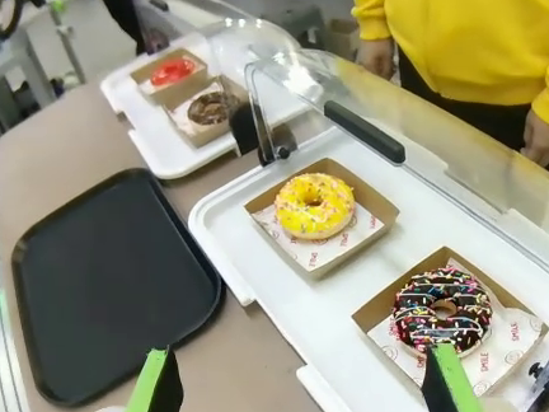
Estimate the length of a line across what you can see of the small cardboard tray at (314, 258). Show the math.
Actual size ≈ 13.1 cm
Edges: (276, 248), (364, 182)
Size in pixels = √((364 − 276)² + (248 − 182)²) = 110 px
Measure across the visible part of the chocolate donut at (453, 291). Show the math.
Actual size ≈ 9.3 cm
Edges: (393, 310), (491, 310)
Size in pixels = 491 − 393 = 98 px
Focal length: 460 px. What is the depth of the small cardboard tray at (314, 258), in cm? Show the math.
Depth = focal length × actual size / size in pixels = 460 × 13.1 / 110 = 54.8 cm
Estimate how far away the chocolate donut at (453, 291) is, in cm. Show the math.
Depth = focal length × actual size / size in pixels = 460 × 9.3 / 98 = 43.7 cm
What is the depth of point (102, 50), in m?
2.716
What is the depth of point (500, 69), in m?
0.605
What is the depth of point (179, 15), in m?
0.631
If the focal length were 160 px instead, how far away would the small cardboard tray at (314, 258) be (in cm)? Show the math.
Depth = focal length × actual size / size in pixels = 160 × 13.1 / 110 = 19.1 cm
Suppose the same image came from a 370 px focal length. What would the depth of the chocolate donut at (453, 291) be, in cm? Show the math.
Depth = focal length × actual size / size in pixels = 370 × 9.3 / 98 = 35.1 cm
